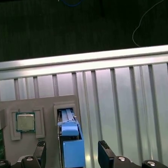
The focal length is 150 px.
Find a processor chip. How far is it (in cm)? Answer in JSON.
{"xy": [25, 121], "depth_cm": 28.3}
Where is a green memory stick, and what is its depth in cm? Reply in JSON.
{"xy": [0, 140], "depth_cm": 28.0}
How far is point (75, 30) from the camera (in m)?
1.109
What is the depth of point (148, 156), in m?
0.303
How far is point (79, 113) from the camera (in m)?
0.301
